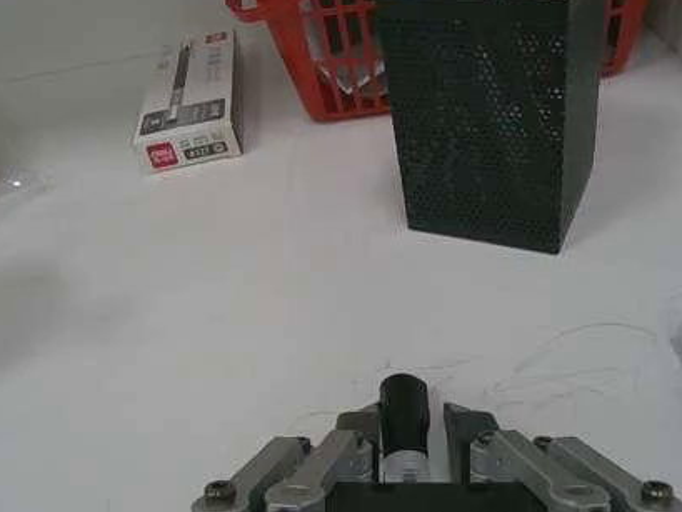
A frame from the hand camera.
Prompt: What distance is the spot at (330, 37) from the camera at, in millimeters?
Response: 339 mm.

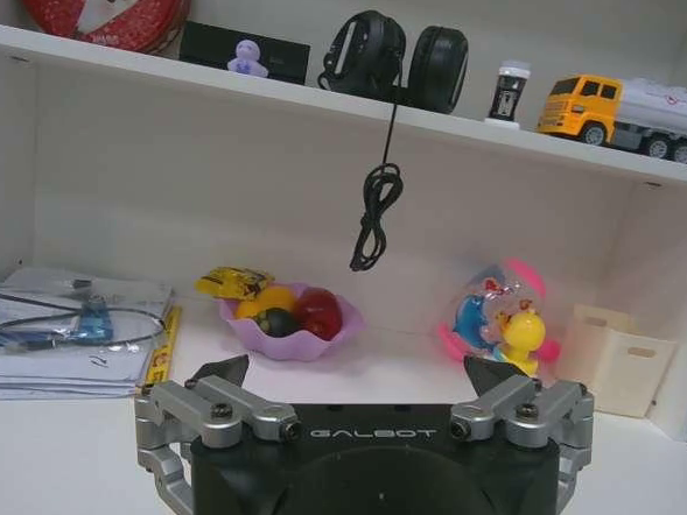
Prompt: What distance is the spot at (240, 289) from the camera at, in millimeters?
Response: 632 mm.

